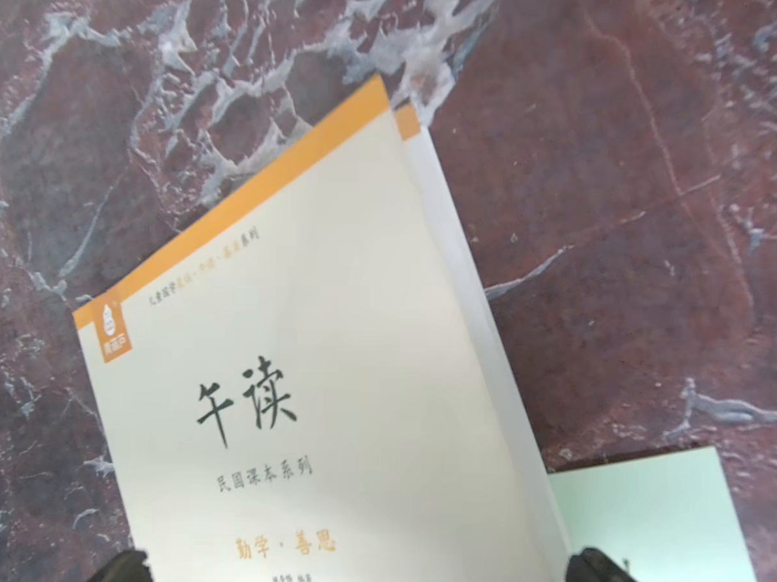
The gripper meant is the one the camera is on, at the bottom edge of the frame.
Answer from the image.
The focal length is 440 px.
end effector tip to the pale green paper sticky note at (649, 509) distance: 0.084 metres
